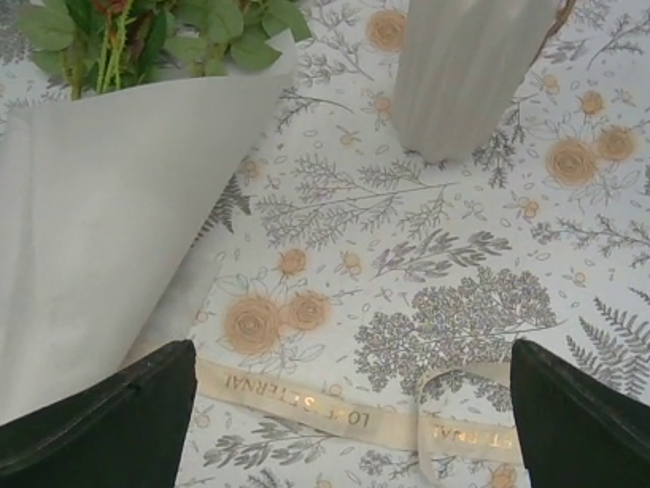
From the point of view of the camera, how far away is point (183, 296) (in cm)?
47.1

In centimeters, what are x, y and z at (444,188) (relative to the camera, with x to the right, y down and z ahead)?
(9.3, -4.3, 48.7)

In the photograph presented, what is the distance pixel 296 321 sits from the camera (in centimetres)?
46.5

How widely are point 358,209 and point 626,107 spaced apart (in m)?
0.236

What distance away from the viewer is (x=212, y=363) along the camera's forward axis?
45.7 cm

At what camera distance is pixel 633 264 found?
1.537ft

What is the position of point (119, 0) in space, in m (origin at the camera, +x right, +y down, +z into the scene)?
(-0.149, -0.177, 0.469)

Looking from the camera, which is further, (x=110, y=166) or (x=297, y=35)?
(x=297, y=35)

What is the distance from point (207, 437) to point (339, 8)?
0.357 metres

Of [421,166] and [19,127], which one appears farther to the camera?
[421,166]

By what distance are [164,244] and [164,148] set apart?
0.062 metres

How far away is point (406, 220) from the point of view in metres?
0.481

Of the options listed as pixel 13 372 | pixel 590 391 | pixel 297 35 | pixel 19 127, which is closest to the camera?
pixel 590 391

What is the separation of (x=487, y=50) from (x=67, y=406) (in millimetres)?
292

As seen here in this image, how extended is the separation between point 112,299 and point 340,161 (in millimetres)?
200

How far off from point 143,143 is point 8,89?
0.612ft

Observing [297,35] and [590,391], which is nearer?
[590,391]

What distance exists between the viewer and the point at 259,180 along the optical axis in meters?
0.492

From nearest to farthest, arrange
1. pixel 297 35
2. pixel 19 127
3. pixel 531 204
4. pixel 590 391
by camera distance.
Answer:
pixel 590 391 → pixel 19 127 → pixel 531 204 → pixel 297 35

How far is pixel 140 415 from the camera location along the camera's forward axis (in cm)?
11.2

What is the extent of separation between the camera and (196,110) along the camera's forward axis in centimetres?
41.0

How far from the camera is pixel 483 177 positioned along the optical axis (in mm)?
488

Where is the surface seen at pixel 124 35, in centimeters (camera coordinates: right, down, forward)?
(-14.7, -15.3, 47.4)
